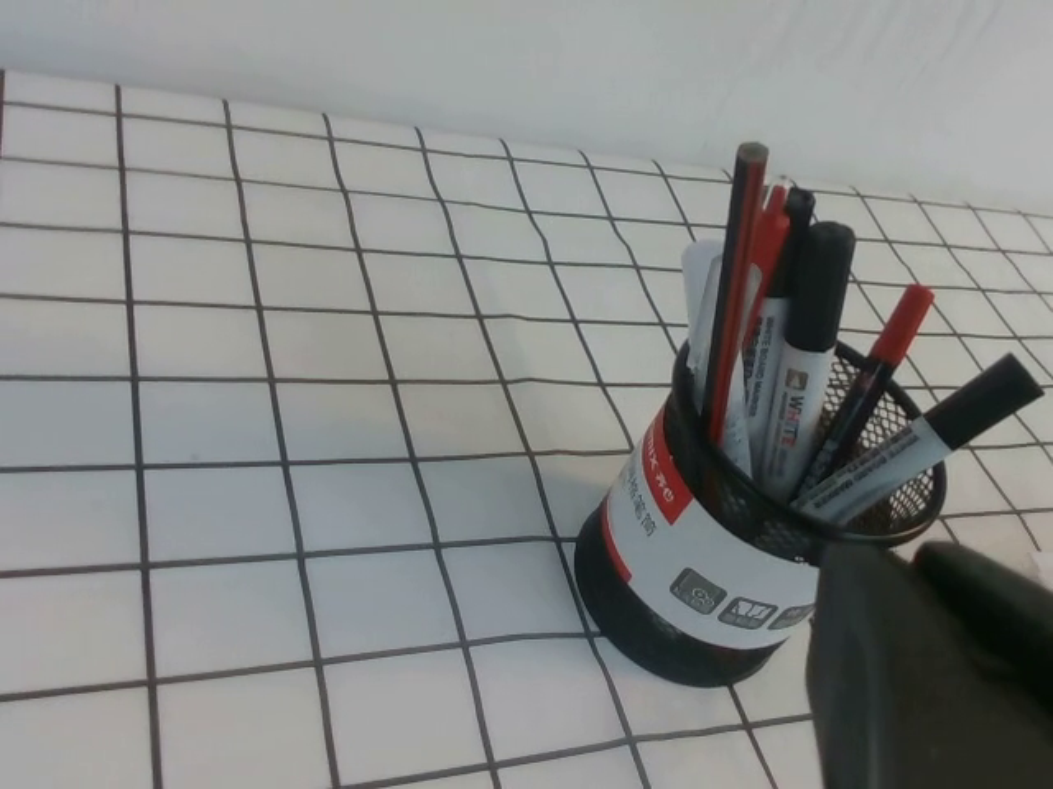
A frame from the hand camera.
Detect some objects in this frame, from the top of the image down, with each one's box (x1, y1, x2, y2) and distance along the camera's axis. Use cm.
- red pen: [739, 184, 790, 350]; 29.0 cm
- whiteboard marker: [744, 187, 814, 465]; 32.0 cm
- whiteboard marker: [760, 222, 856, 501]; 30.6 cm
- red pen: [790, 284, 935, 500]; 32.4 cm
- black mesh pen holder: [574, 344, 946, 687]; 31.6 cm
- whiteboard marker: [791, 353, 1043, 524]; 29.5 cm

